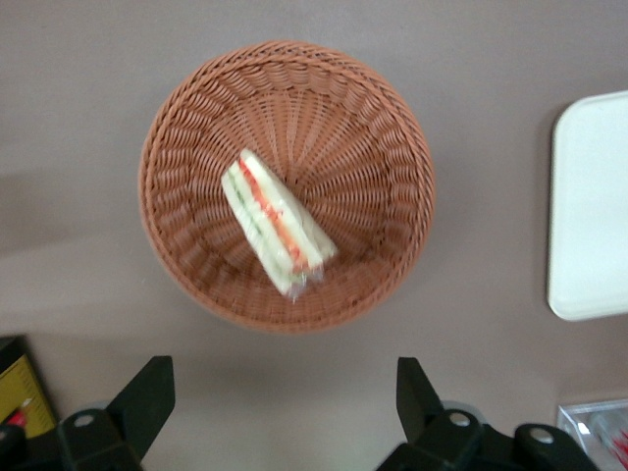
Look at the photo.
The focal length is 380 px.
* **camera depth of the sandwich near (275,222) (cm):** 34
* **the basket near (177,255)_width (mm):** 286
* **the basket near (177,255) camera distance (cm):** 40
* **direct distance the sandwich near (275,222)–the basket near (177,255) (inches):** 5
